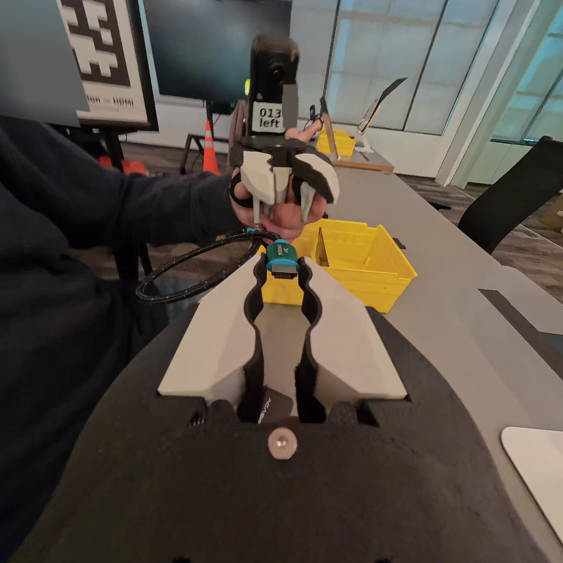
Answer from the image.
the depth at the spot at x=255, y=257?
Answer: 127 mm
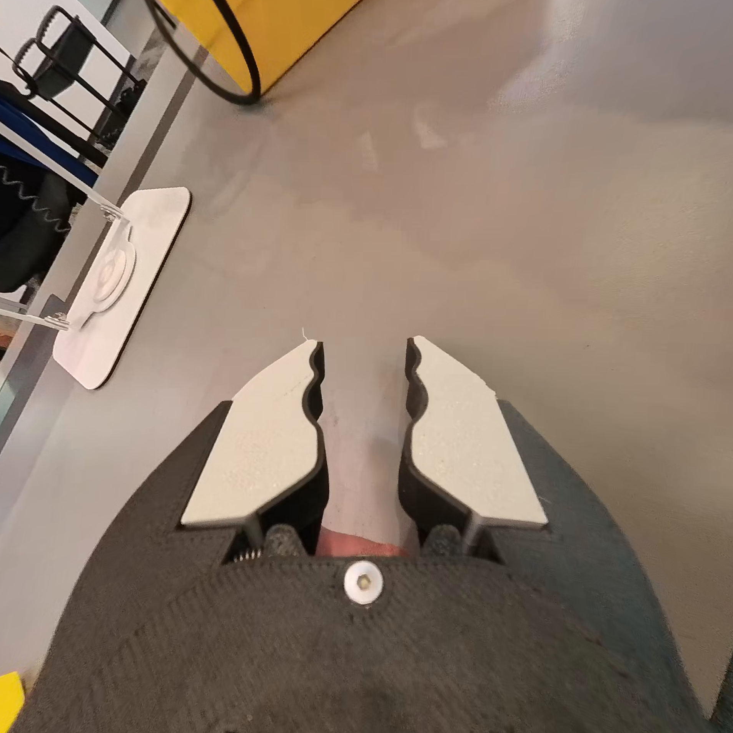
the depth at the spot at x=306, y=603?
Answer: 46 mm
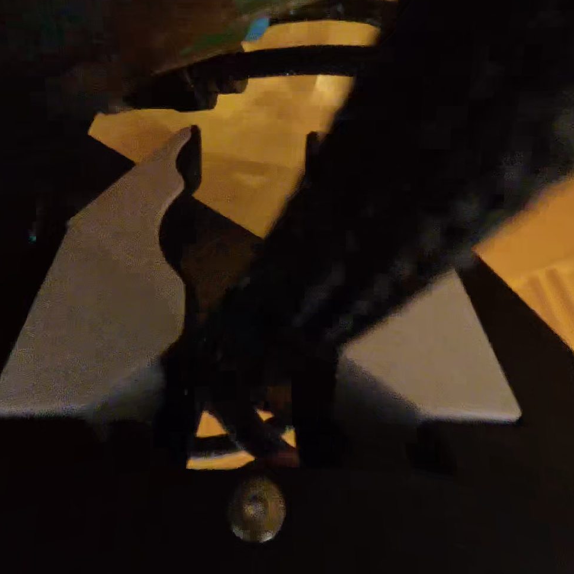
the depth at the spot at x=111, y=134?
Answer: 149 mm
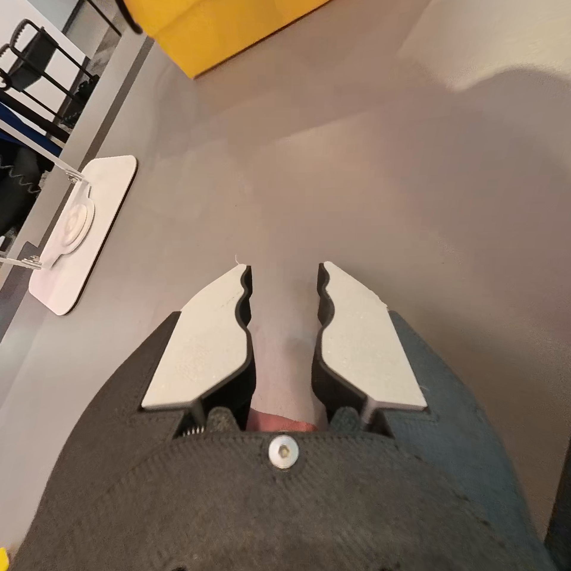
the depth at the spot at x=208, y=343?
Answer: 78 mm
